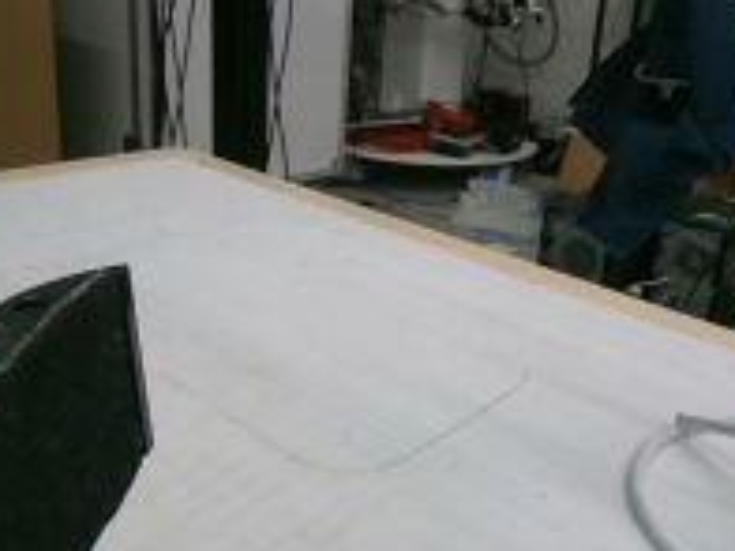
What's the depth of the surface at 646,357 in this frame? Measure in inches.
16.9 inches.
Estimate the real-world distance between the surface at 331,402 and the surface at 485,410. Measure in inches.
2.8 inches.
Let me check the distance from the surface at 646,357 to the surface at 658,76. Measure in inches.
8.1 inches.
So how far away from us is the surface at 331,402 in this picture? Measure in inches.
14.9 inches.
